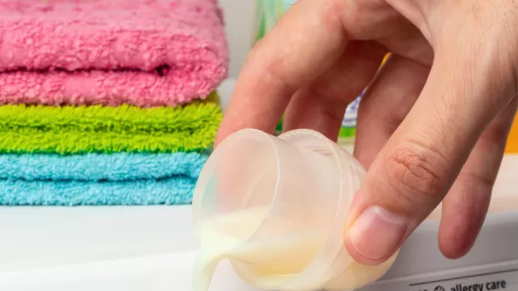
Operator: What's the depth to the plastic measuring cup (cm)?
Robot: 50.7 centimeters.
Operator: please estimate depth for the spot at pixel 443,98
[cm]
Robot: 49.2 centimeters.
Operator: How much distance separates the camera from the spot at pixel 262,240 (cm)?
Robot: 50.9 centimeters.
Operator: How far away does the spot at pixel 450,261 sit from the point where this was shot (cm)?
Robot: 60.4 centimeters.
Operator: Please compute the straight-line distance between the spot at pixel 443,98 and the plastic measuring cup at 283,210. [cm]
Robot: 6.9 centimeters.
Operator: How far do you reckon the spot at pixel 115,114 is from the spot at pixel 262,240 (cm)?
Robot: 17.8 centimeters.
